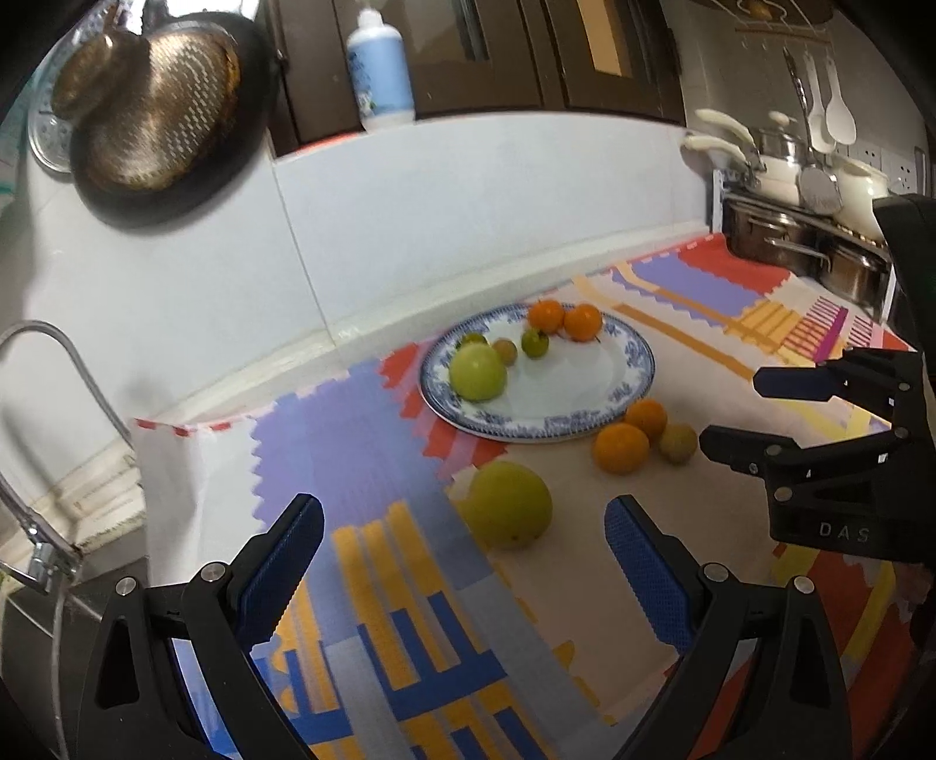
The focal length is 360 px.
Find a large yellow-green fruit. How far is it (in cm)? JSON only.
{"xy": [505, 510], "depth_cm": 17.5}
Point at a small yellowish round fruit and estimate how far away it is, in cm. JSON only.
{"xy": [677, 442], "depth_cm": 20.7}
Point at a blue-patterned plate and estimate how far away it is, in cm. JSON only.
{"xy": [563, 394], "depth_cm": 29.5}
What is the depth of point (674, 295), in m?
0.41
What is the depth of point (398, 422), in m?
0.31
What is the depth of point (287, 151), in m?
0.29
